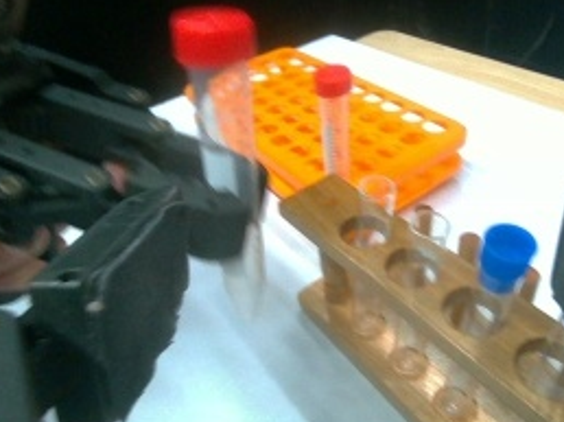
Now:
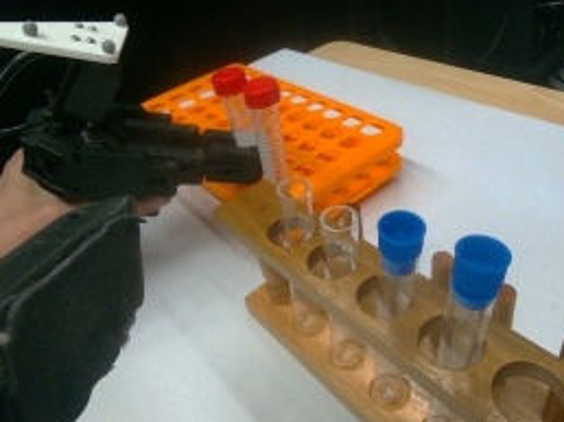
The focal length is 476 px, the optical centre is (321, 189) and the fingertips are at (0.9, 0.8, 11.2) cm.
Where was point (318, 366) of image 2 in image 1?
[374, 370]
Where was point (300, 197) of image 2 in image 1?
[380, 197]
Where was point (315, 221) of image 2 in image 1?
[395, 223]
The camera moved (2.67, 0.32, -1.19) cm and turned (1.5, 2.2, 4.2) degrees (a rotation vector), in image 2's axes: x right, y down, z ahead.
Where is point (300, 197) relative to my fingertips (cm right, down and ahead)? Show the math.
In image 1: (380, 197)
Lens distortion: small
Corrected for the turn = (380, 197) rotated by (-1.5, -2.2, -4.2) degrees = (362, 206)
Parallax in x = 362 - 300 = 62 px
Pixels from centre = 362 - 321 = 41 px
Depth = (focal length · move right - pixels from centre · move ahead) / parallax = (476 · 2.67 - 41 · (-1.19)) / 62 = (1270.92 - (-48.79)) / 62 = 1319.71 / 62 = 21.3 cm
Right of the camera = (x - centre x) · depth / focal length = (300 - 321) · 21.3 / 476 = -0.9 cm
Down from the camera = (y - centre y) · depth / focal length = (197 - 189) · 21.3 / 476 = 0.4 cm
Offset = (right, down, depth) - fingertips = (-0.9, 0.4, 21.3) - (0.9, 0.8, 11.2) = (-1.8, -0.4, 10.1) cm
Is that point where the fingertips would close? no
